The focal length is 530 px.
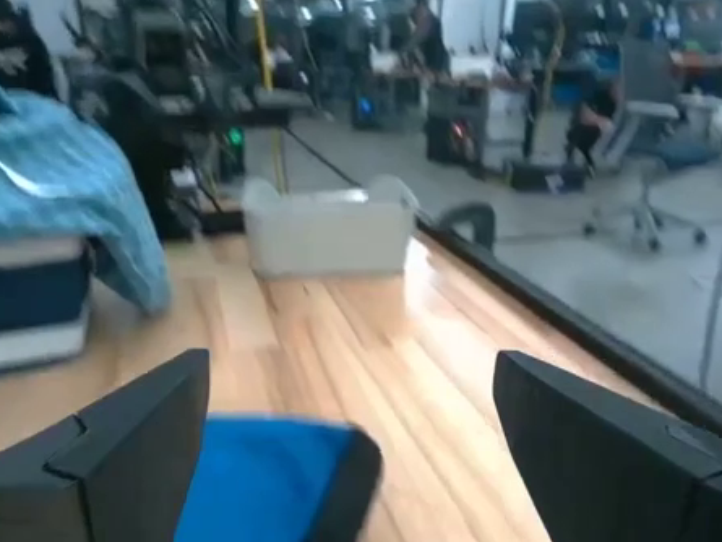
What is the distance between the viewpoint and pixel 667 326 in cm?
232.7

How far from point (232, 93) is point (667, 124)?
3454 mm

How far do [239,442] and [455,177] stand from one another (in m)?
4.730

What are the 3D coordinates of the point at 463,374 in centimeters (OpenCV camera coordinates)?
(8.0, 8.2, 42.4)

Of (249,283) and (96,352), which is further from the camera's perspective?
(249,283)

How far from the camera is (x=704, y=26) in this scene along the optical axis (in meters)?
4.346

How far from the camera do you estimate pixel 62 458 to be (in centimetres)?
5.7

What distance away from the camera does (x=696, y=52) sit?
4411 millimetres

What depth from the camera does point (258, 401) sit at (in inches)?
14.80

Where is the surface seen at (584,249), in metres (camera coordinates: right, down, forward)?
(1.305, -0.127, 3.205)

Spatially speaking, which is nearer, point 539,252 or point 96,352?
point 96,352

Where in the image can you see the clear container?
(330,227)

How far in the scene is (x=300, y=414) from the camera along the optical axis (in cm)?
36.5

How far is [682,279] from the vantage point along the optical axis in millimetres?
2819

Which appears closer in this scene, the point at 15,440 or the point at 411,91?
the point at 15,440

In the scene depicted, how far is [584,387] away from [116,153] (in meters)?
0.421

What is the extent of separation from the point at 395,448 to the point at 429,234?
1.429ft

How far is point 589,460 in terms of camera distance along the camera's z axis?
0.262 ft
